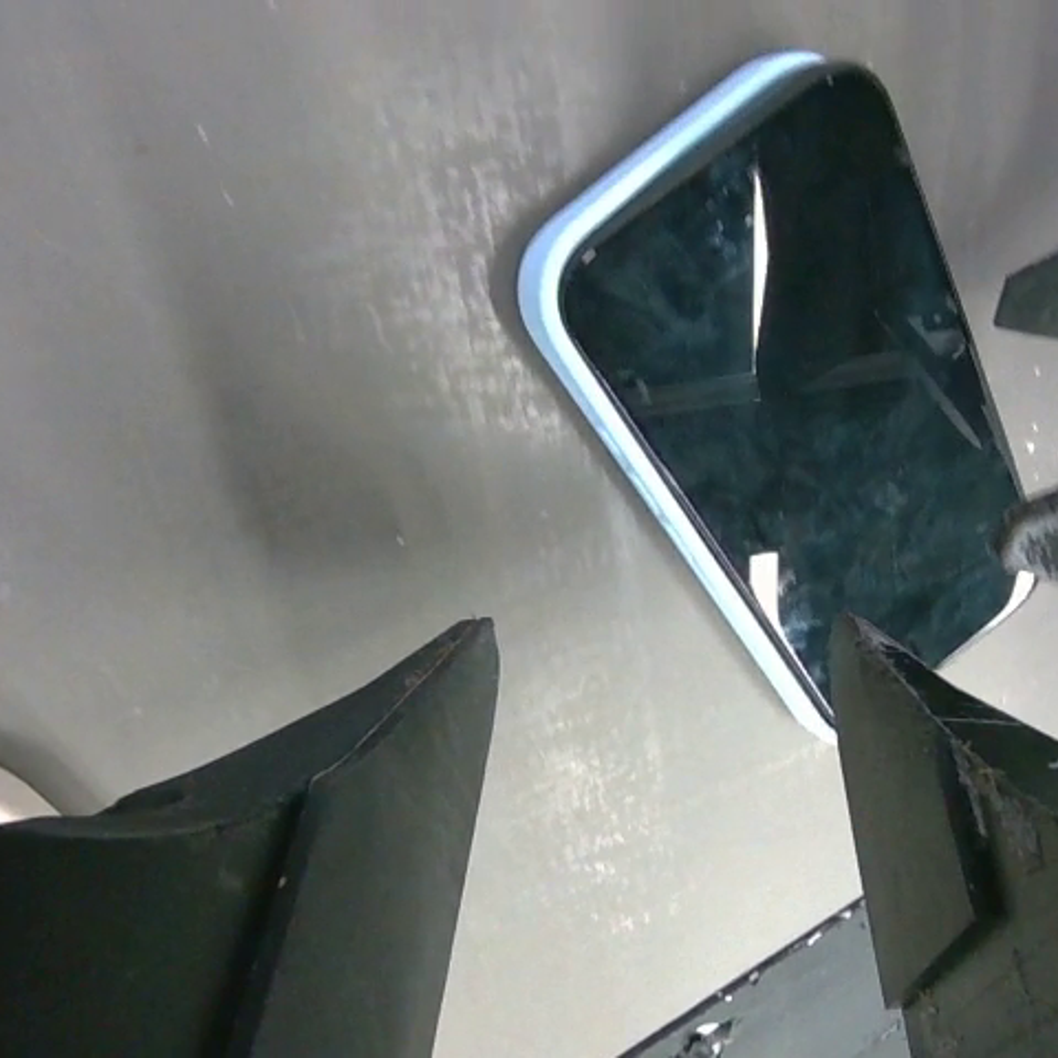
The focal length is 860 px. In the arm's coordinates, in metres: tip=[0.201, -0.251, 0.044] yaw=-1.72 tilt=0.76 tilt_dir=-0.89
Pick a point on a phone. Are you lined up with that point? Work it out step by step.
Phone: at (743, 309)
Where the gripper would land if lowered straight down: (574, 579)
Offset right in the picture ≈ 0.027 m
Offset up in the picture ≈ 0.053 m
Picture right, in the arm's axes = (cos(yaw), sin(yaw)) = (cos(-1.72), sin(-1.72)) = (-0.149, -0.989)
Picture up, in the arm's axes = (-sin(yaw), cos(yaw)) = (0.989, -0.149)
Move = offset right × picture right + offset up × picture up = 0.027 × (-0.149, -0.989) + 0.053 × (0.989, -0.149) = (0.048, -0.035) m
Goal = tip + move = (0.201, -0.251) + (0.048, -0.035) = (0.249, -0.286) m
Distance to move = √(0.048² + (-0.035)²) = 0.059 m
Lined up (within 0.02 m)? 0.059 ≥ 0.02, so no
